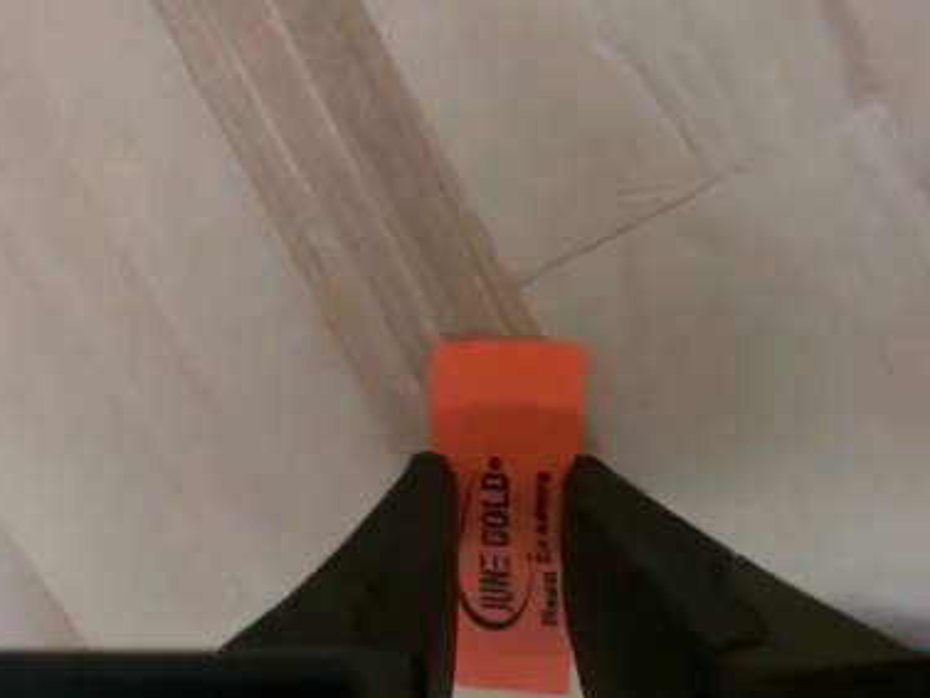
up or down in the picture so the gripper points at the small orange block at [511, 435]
up
